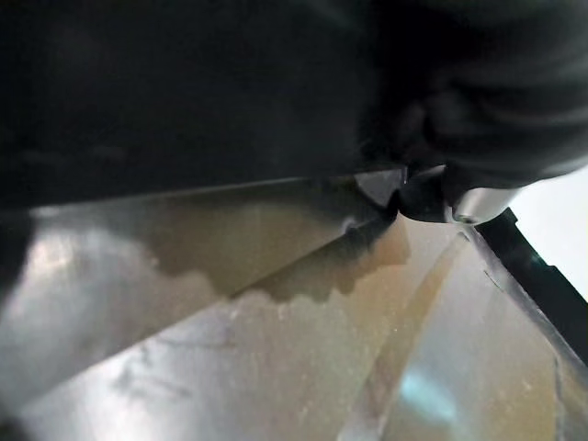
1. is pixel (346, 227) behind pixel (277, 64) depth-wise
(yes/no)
Yes.
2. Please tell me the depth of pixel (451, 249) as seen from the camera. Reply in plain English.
The z-distance from the camera to pixel (451, 249) is 147 mm.
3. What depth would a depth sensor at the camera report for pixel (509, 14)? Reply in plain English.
From the viewpoint of this photo, pixel (509, 14) is 38 mm away.
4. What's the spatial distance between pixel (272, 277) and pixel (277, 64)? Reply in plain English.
The Euclidean distance from pixel (272, 277) to pixel (277, 64) measures 47 mm.
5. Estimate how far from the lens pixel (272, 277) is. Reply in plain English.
Relative to the camera, pixel (272, 277) sits at a depth of 67 mm.
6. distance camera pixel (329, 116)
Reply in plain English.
Pixel (329, 116) has a depth from the camera of 72 mm.
